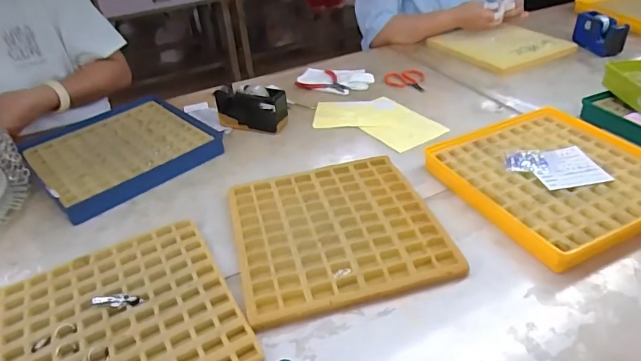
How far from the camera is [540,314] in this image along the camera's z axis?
464 millimetres

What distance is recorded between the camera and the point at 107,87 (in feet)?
3.299

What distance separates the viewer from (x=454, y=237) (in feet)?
1.835

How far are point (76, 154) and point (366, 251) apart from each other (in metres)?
0.552

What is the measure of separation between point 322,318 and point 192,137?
46.1 centimetres

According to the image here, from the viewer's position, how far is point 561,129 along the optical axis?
0.721 m

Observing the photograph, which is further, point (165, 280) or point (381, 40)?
point (381, 40)

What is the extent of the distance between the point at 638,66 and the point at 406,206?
595 mm

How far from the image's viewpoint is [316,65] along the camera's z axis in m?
1.081

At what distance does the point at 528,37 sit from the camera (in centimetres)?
109.2

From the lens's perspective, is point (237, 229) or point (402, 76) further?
point (402, 76)

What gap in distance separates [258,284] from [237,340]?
74mm

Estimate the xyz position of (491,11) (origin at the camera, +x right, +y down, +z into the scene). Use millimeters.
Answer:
(420, -412, 1067)

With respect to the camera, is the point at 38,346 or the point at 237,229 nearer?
the point at 38,346

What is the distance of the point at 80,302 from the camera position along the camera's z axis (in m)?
0.511

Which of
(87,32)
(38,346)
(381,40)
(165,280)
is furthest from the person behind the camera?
(381,40)

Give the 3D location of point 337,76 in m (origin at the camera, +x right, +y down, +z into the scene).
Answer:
(0.039, -0.236, 1.005)

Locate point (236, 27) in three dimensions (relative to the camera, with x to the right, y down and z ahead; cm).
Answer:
(-48.1, -88.0, 254.7)

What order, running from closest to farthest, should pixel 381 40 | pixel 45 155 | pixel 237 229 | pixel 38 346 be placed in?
pixel 38 346
pixel 237 229
pixel 45 155
pixel 381 40

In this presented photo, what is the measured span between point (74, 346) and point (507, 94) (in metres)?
0.871

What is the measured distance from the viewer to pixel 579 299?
474 millimetres

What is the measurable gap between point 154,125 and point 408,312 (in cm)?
60.9

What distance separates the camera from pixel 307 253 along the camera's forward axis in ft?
1.796
